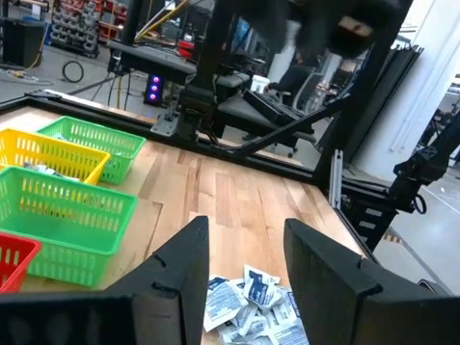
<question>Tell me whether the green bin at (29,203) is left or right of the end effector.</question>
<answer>Left</answer>
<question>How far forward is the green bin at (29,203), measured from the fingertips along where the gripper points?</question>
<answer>0.308 meters</answer>
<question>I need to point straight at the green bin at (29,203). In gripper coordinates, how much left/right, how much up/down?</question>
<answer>0.288 meters to the left, 0.133 meters down</answer>
